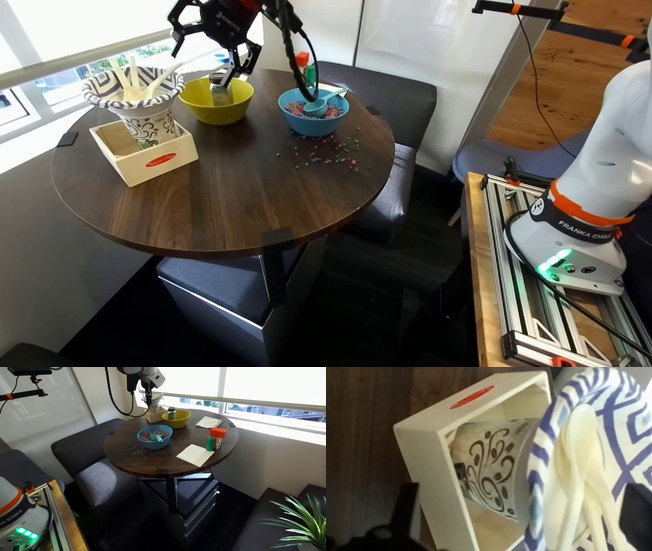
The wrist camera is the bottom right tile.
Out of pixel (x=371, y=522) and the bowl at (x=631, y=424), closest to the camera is the bowl at (x=631, y=424).
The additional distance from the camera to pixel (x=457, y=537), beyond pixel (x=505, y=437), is 51 millimetres.
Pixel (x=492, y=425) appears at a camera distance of 295 millimetres.
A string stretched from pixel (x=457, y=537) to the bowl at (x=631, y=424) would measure 162 millimetres.
